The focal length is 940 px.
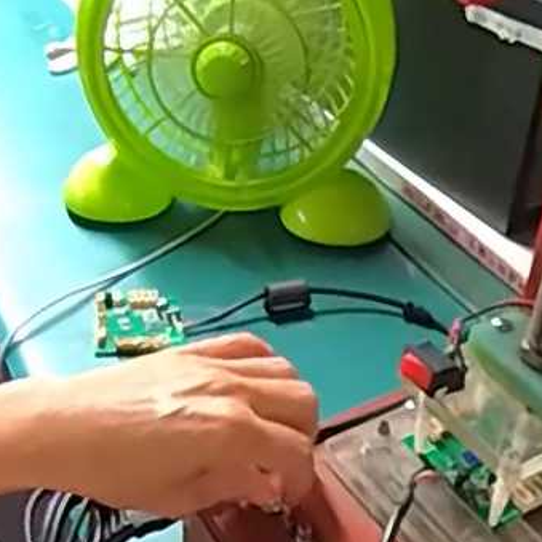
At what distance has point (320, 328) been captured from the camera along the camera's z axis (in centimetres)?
66.2

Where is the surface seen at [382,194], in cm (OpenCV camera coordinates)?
(8.9, -6.1, 74.7)

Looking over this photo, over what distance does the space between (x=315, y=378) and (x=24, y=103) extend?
0.571m

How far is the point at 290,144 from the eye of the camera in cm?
79.5

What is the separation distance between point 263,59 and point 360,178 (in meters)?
0.139

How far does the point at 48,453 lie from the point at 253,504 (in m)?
0.102

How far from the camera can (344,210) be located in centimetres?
74.8

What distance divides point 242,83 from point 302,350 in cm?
19.4

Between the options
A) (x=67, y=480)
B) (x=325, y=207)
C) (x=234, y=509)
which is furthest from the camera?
(x=325, y=207)

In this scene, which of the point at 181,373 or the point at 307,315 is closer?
the point at 181,373

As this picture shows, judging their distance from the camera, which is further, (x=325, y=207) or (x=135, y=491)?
(x=325, y=207)

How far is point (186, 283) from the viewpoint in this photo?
2.368 ft

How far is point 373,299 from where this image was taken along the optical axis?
67.2cm

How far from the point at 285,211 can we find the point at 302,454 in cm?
38.5

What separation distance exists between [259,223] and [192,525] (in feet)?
1.137

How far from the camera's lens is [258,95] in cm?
67.3

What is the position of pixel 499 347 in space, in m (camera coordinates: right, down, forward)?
(0.097, 0.032, 0.404)

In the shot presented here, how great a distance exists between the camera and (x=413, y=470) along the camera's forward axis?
0.408m

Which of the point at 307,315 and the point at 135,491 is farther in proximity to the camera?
the point at 307,315

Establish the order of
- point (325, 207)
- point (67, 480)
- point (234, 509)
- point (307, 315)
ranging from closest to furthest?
1. point (67, 480)
2. point (234, 509)
3. point (307, 315)
4. point (325, 207)

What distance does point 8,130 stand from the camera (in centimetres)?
110.4

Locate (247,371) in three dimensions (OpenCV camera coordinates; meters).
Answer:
(-0.010, 0.043, 0.398)

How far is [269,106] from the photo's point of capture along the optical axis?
0.683 m
